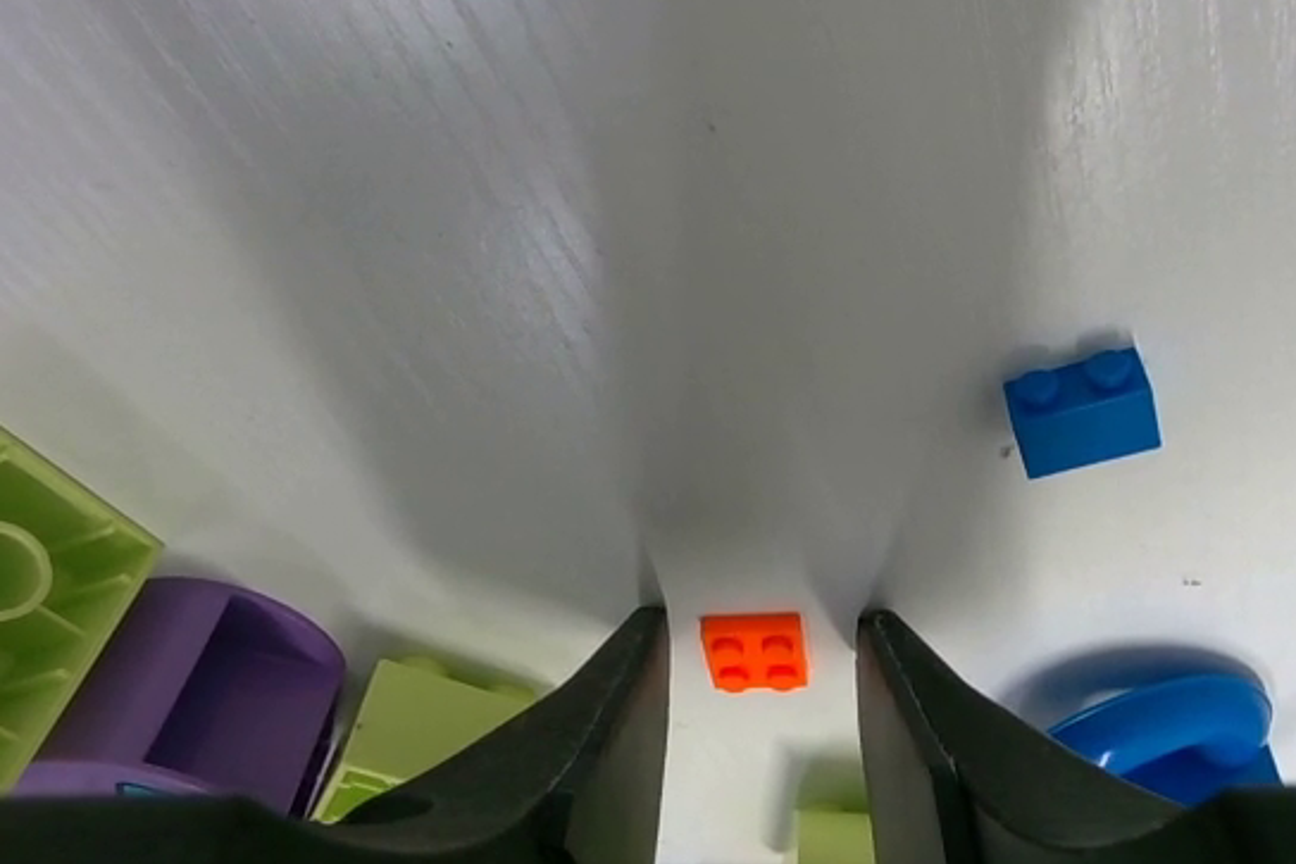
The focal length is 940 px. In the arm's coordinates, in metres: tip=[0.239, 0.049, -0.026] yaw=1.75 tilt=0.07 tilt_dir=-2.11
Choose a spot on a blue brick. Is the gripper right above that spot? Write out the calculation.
Blue brick: at (1082, 412)
Where the gripper would land: (762, 625)
Offset right in the picture ≈ 0.037 m
Offset up in the picture ≈ 0.052 m
Picture right, in the arm's axes = (cos(yaw), sin(yaw)) = (cos(1.75), sin(1.75)) = (-0.178, 0.984)
Picture up, in the arm's axes = (-sin(yaw), cos(yaw)) = (-0.984, -0.178)
Move = offset right * picture right + offset up * picture up = 0.037 * (-0.178, 0.984) + 0.052 * (-0.984, -0.178) = (-0.058, 0.027) m
New position = tip + move = (0.239, 0.049) + (-0.058, 0.027) = (0.181, 0.076) m
Distance to move = sqrt((-0.058)^2 + 0.027^2) = 0.064 m
Lined up (within 0.02 m)? 0.064 >= 0.02, so no
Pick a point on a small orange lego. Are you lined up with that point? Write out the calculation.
Small orange lego: at (754, 650)
Where the gripper would land: (762, 625)
Offset right in the picture ≈ -0.001 m
Offset up in the picture ≈ -0.004 m
Picture right, in the arm's axes = (cos(yaw), sin(yaw)) = (cos(1.75), sin(1.75)) = (-0.178, 0.984)
Picture up, in the arm's axes = (-sin(yaw), cos(yaw)) = (-0.984, -0.178)
Move = offset right * picture right + offset up * picture up = -0.001 * (-0.178, 0.984) + (-0.004) * (-0.984, -0.178) = (0.004, 0.000) m
New position = tip + move = (0.239, 0.049) + (0.004, 0.000) = (0.243, 0.049) m
Distance to move = sqrt(0.004^2 + 0.000^2) = 0.004 m
Lined up (within 0.02 m)? 0.004 < 0.02, so yes
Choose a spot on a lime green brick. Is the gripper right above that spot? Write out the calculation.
Lime green brick: at (77, 560)
Where the gripper would land: (762, 625)
Offset right in the picture ≈ -0.095 m
Offset up in the picture ≈ 0.022 m
Picture right, in the arm's axes = (cos(yaw), sin(yaw)) = (cos(1.75), sin(1.75)) = (-0.178, 0.984)
Picture up, in the arm's axes = (-sin(yaw), cos(yaw)) = (-0.984, -0.178)
Move = offset right * picture right + offset up * picture up = -0.095 * (-0.178, 0.984) + 0.022 * (-0.984, -0.178) = (-0.005, -0.097) m
New position = tip + move = (0.239, 0.049) + (-0.005, -0.097) = (0.234, -0.048) m
Distance to move = sqrt((-0.005)^2 + (-0.097)^2) = 0.097 m
Lined up (within 0.02 m)? 0.097 >= 0.02, so no
